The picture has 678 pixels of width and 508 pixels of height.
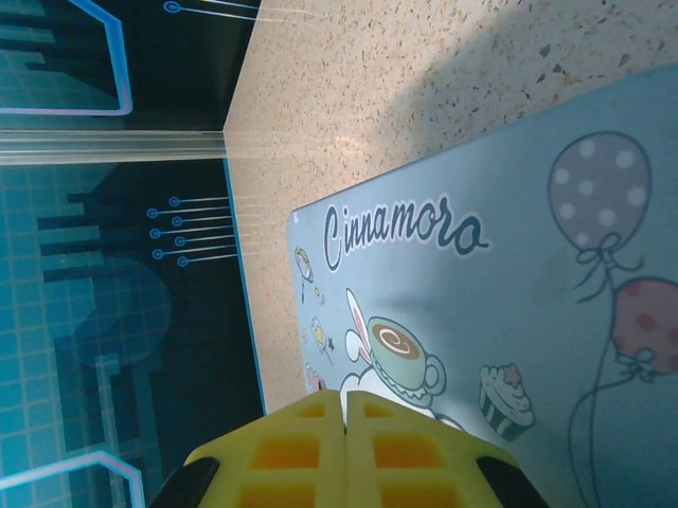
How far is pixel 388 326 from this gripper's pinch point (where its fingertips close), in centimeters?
3.3

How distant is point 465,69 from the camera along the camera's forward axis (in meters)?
0.18

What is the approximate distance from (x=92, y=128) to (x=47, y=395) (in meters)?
0.43

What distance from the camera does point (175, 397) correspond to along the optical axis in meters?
0.70

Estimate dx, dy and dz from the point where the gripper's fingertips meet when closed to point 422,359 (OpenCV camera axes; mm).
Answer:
(20, -9, 13)

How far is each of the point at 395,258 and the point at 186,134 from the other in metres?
0.73

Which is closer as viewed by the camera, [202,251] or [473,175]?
[473,175]

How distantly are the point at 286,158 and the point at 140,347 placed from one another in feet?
1.51

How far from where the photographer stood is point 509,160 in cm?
7.6

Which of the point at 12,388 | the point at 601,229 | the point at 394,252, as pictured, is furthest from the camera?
the point at 12,388

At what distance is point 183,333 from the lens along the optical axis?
0.72 m

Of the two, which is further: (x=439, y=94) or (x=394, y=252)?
(x=439, y=94)

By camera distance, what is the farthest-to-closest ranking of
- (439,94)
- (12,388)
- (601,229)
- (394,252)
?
(12,388)
(439,94)
(394,252)
(601,229)

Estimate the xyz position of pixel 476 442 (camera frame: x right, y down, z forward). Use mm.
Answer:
(22, 30, 67)

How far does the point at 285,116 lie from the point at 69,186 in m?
0.48

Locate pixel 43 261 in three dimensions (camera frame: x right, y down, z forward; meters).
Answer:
(-0.474, 0.006, 0.655)

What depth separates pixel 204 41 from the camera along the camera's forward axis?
1.700 feet

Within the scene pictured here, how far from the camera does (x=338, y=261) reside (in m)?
0.14

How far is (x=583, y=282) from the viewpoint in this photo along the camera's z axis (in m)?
0.07

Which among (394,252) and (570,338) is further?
(394,252)

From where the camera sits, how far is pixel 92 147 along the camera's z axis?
2.256 feet

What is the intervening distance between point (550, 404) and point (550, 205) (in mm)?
35

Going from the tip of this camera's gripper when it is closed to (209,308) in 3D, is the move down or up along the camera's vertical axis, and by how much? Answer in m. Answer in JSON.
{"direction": "down", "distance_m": 0.055}

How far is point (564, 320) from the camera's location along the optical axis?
0.224ft

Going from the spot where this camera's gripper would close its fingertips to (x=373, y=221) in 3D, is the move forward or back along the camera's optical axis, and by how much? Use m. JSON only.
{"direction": "forward", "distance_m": 0.028}

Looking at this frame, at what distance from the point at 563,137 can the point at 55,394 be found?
77.6cm

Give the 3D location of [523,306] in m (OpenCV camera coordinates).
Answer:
(0.034, 0.009, 0.076)
